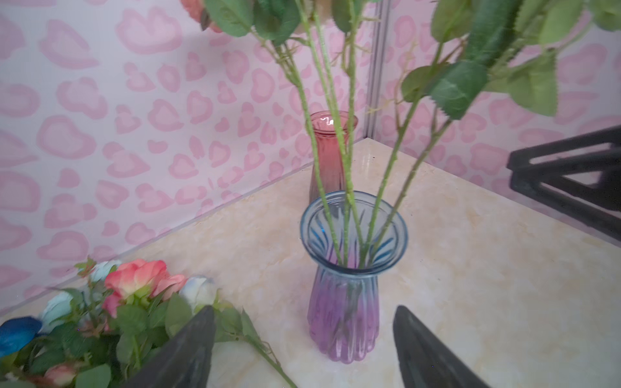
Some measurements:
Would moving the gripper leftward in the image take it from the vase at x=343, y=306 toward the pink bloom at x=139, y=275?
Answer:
Yes
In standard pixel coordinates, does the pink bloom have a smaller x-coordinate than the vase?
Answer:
Yes
